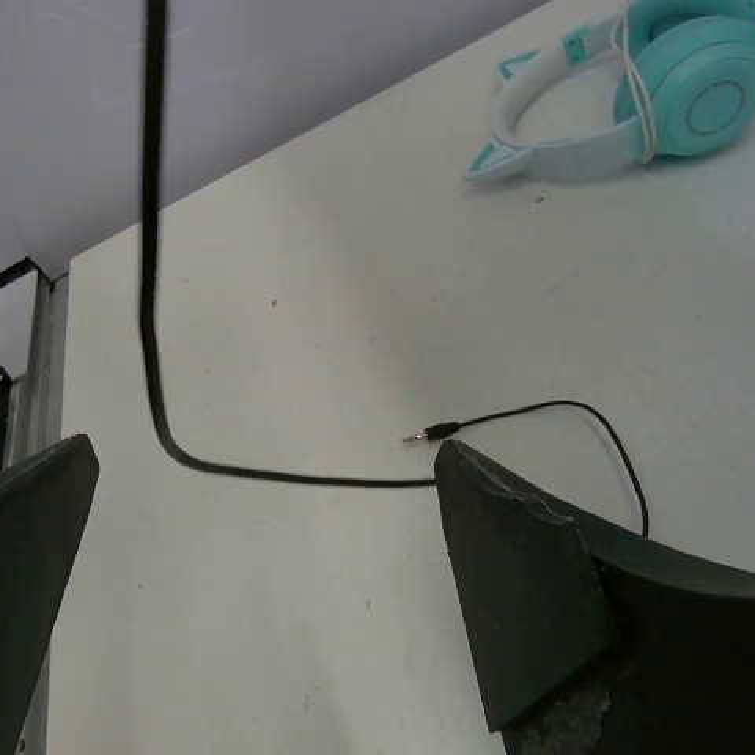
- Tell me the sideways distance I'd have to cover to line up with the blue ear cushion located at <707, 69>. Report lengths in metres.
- right: 0.260 metres
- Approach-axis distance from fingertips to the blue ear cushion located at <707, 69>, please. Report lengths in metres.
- 0.307 metres
